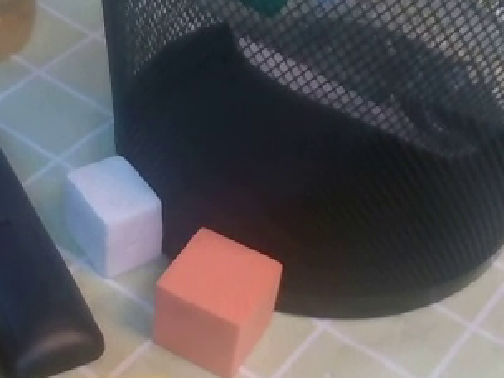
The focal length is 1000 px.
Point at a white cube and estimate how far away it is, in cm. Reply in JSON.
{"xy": [113, 209], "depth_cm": 38.1}
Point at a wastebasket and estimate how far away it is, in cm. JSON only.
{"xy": [348, 95], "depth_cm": 32.8}
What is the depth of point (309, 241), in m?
0.376
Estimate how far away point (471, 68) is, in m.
0.324
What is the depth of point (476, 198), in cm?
37.9
